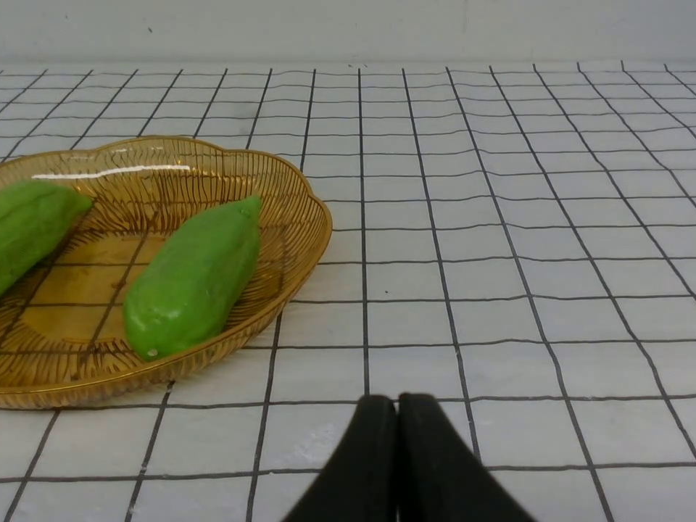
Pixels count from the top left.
true distance pixel (380, 199) to pixel (412, 166): 59 millimeters
farther from camera (the amber plate seen at (289, 196) vs pixel (412, 166)): pixel (412, 166)
farther object (pixel (603, 442) | pixel (380, 199)): pixel (380, 199)
pixel (286, 42) ↔ pixel (641, 433) distance: 579 millimeters
depth reading for pixel (138, 292): 318 millimeters
depth at pixel (286, 42): 732 millimeters
